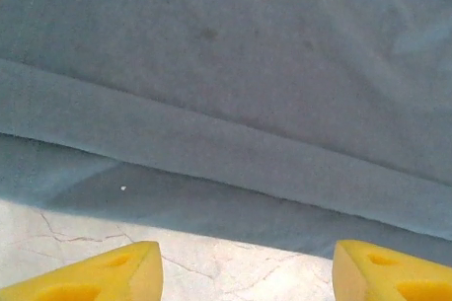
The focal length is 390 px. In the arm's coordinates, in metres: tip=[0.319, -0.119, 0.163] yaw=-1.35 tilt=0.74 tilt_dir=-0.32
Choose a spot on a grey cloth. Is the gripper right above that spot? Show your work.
Grey cloth: at (339, 43)
Going straight down, the gripper lands at: (140, 215)
Error right in the image ≈ 0.140 m
Error up in the image ≈ 0.118 m
Image right, in the arm's axes = (cos(yaw), sin(yaw)) = (cos(-1.35), sin(-1.35)) = (0.219, -0.976)
Image up, in the arm's axes = (-sin(yaw), cos(yaw)) = (0.976, 0.219)
Move = error right * image right + error up * image up = 0.140 * (0.219, -0.976) + 0.118 * (0.976, 0.219) = (0.146, -0.111) m
Target = tip + move = (0.319, -0.119) + (0.146, -0.111) = (0.465, -0.230) m
Distance to move = sqrt(0.146^2 + (-0.111)^2) = 0.183 m
Lined up (within 0.02 m)? 0.183 >= 0.02, so no
